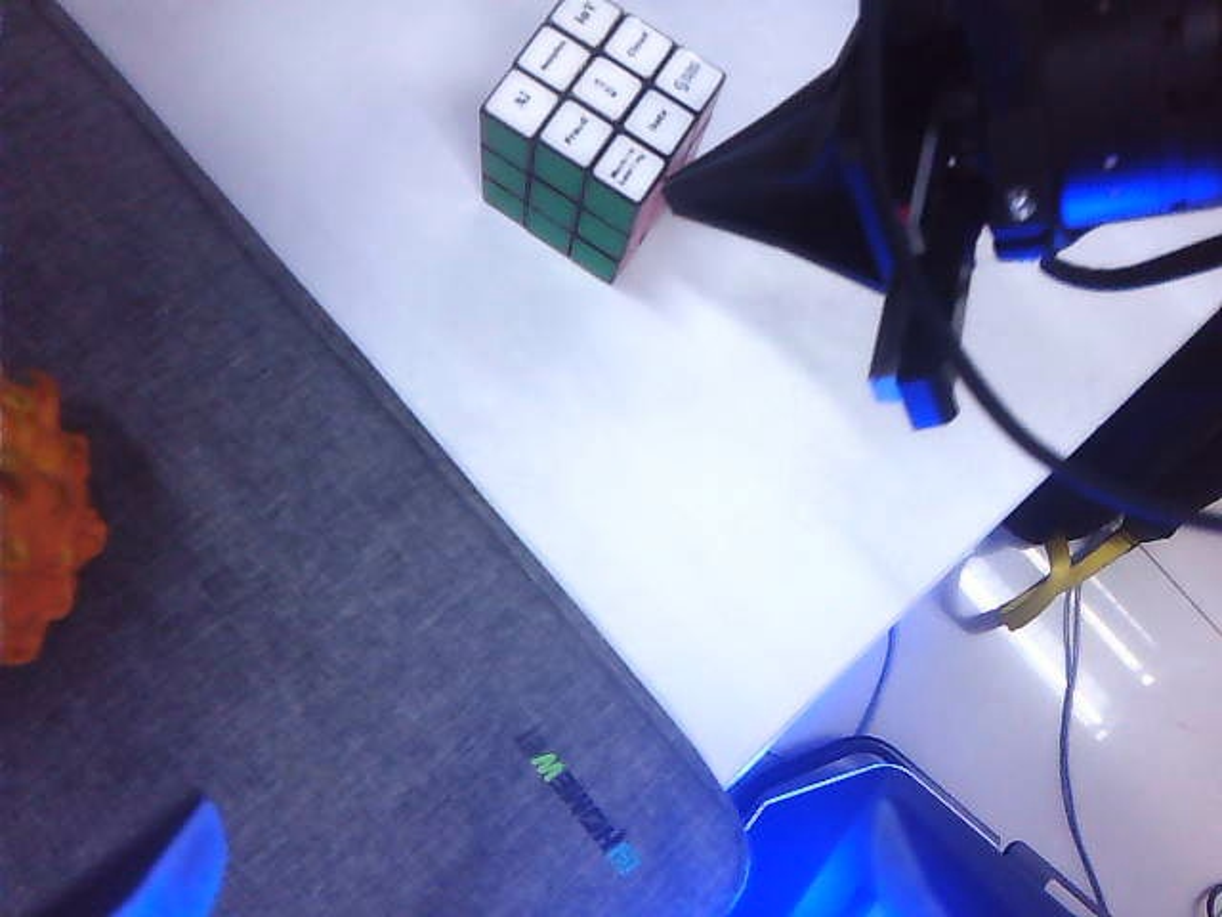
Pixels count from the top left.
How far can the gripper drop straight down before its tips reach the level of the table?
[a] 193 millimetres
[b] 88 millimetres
[a]
